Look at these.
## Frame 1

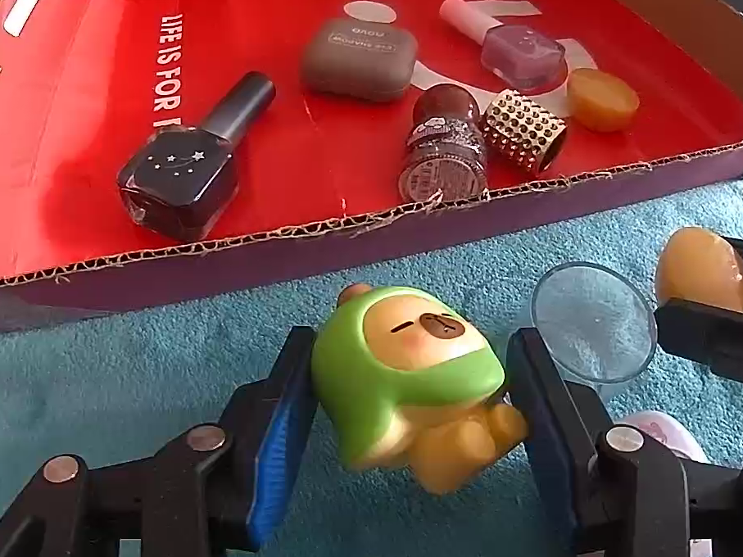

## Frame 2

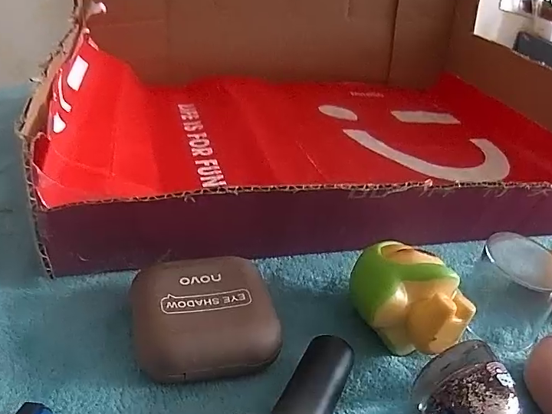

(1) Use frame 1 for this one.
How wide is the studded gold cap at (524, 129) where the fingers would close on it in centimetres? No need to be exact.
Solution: 3cm
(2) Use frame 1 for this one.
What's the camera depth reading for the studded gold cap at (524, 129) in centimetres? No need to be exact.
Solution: 19cm
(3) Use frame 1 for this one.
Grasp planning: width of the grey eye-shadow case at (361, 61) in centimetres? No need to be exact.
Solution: 5cm
